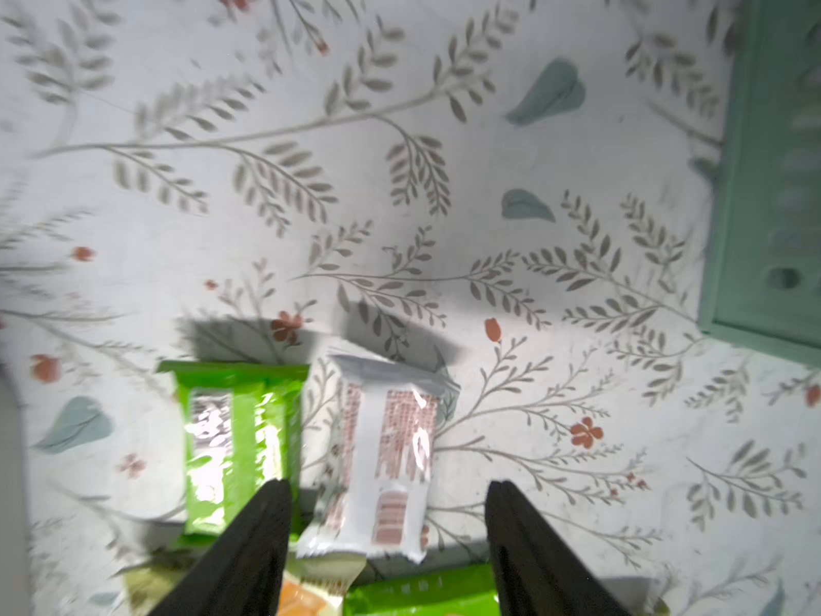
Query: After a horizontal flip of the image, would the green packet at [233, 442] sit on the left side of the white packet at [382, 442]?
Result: no
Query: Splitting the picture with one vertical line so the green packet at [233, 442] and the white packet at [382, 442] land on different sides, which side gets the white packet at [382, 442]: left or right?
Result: right
